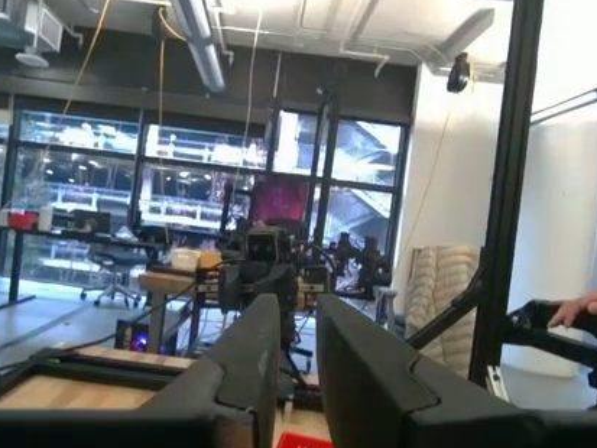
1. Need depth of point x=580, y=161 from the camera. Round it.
Somewhere near 170 inches.
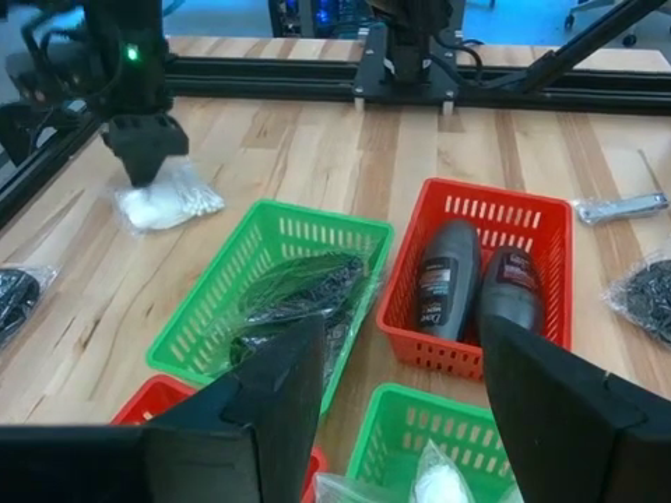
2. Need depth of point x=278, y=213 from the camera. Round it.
Somewhere near 14 inches.
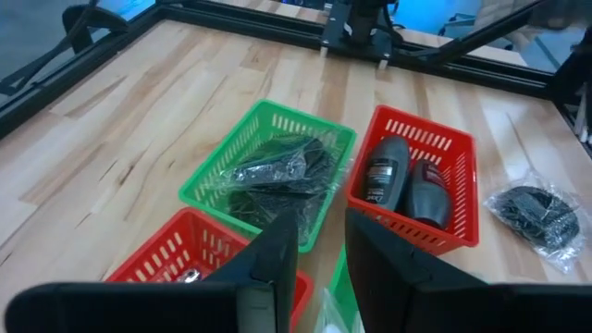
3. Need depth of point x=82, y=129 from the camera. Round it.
Somewhere near 14 inches.
